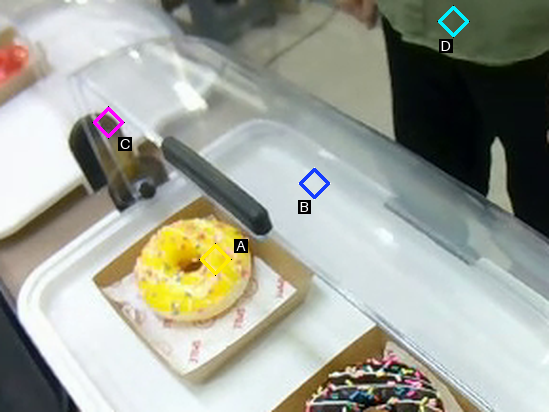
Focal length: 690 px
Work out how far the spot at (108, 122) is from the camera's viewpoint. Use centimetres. 57.8
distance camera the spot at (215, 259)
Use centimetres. 53.1
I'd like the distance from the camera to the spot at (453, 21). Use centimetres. 71.7
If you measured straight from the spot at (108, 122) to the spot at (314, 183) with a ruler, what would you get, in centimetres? 26.5
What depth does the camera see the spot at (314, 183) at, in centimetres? 37.8
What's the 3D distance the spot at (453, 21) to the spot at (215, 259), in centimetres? 38.7
